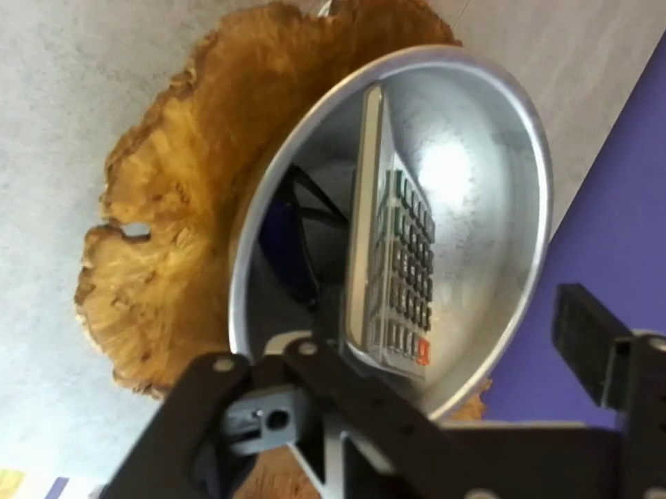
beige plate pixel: Not found.
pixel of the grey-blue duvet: Not in this picture.
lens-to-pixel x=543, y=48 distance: 15 in.
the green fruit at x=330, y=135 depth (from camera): Not visible.
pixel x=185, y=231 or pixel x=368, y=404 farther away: Pixel x=185, y=231.
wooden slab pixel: x=173, y=291
